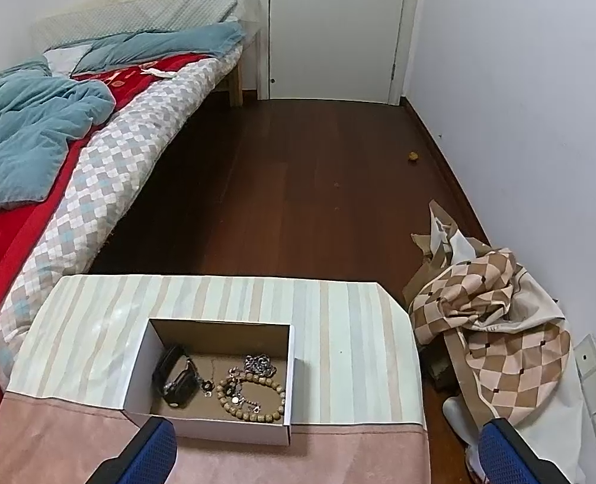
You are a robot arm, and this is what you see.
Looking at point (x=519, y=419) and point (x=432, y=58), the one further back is point (x=432, y=58).
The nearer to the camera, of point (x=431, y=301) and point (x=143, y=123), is point (x=431, y=301).
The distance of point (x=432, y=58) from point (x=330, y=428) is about 1924 mm.
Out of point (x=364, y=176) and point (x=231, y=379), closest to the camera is point (x=231, y=379).
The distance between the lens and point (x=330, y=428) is 369 mm.
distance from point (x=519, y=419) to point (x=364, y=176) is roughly 1216 mm
